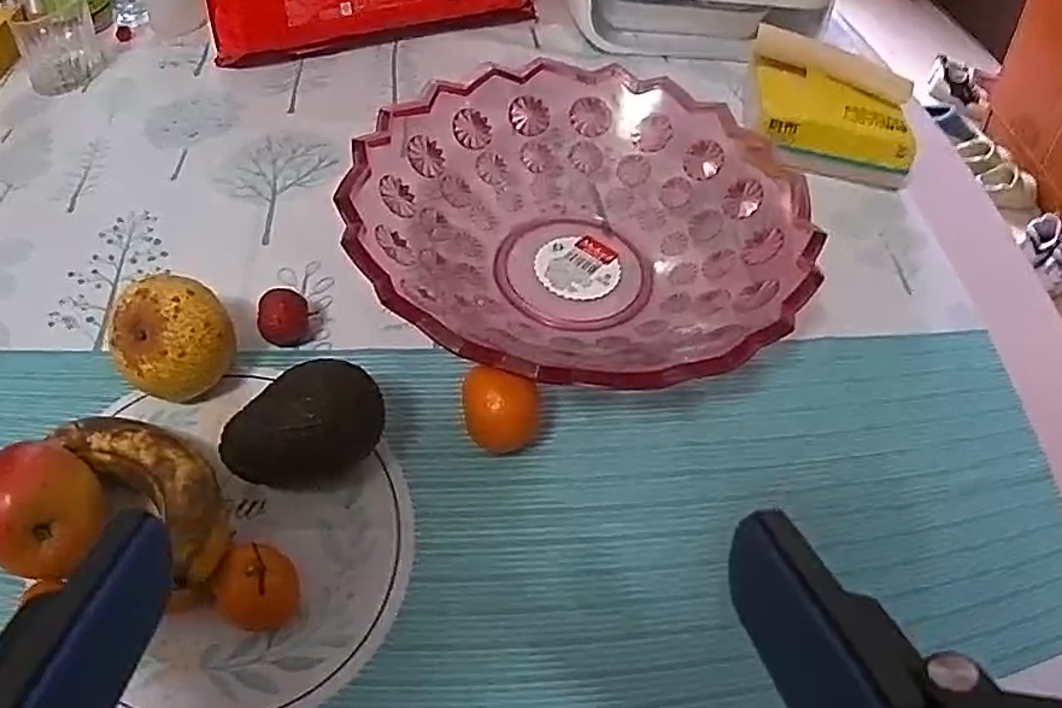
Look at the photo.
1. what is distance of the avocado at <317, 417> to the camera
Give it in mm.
333 millimetres
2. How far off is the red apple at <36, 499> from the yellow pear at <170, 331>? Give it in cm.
11.2 centimetres
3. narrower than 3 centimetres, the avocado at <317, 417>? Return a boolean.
false
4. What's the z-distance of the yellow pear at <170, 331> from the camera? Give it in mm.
359 millimetres
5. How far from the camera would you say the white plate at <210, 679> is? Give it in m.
0.291 metres
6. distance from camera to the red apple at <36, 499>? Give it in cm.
29.1 centimetres
